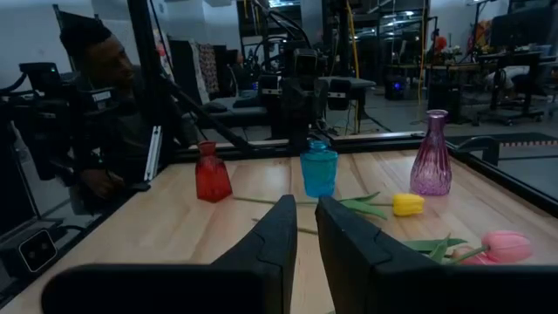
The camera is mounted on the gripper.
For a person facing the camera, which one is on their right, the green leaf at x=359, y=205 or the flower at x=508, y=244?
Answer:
The green leaf
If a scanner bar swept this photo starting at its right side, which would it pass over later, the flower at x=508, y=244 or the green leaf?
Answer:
The green leaf
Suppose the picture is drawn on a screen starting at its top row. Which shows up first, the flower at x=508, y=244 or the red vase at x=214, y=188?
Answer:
The red vase
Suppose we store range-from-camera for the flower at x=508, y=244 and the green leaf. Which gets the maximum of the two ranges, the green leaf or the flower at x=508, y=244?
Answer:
The green leaf
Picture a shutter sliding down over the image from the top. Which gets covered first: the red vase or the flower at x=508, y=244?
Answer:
The red vase
